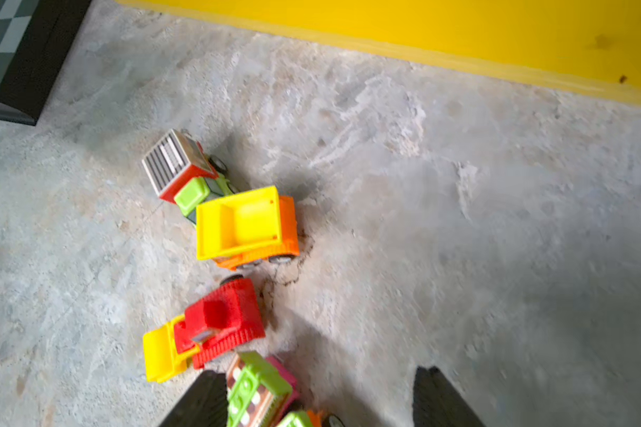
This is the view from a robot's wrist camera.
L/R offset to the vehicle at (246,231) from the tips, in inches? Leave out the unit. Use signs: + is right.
-1.3
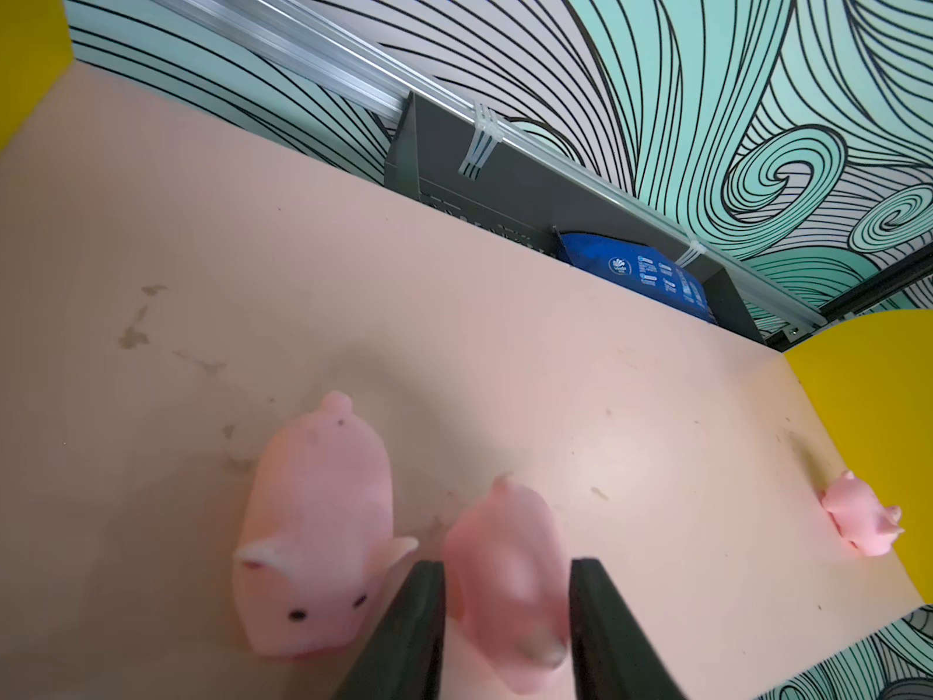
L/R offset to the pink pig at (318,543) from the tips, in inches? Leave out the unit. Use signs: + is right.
-1.5
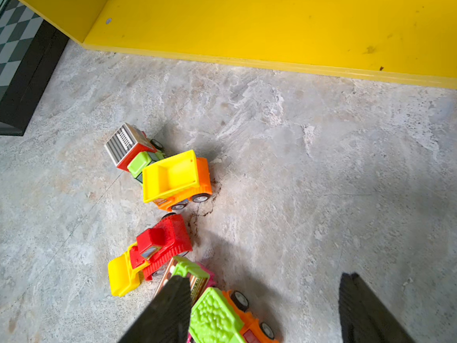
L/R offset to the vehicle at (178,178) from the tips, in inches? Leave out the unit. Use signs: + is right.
-2.4
